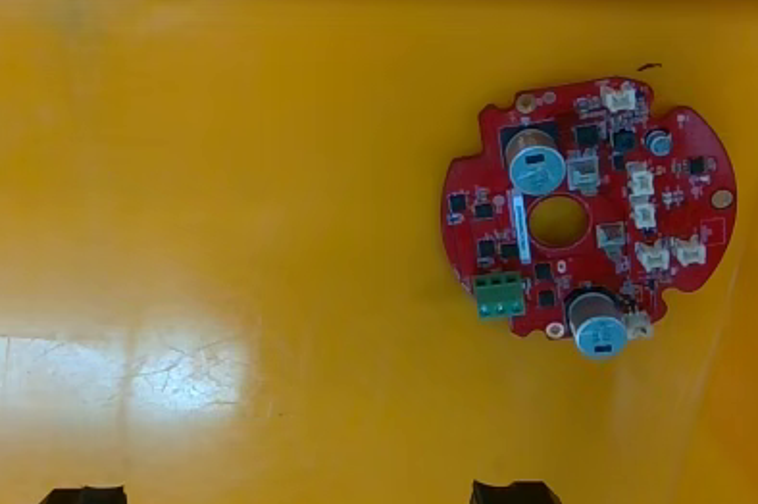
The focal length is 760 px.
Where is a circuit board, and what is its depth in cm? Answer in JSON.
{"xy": [651, 206], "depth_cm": 23.2}
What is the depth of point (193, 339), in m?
0.268
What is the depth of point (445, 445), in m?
0.287
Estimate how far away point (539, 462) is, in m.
0.292
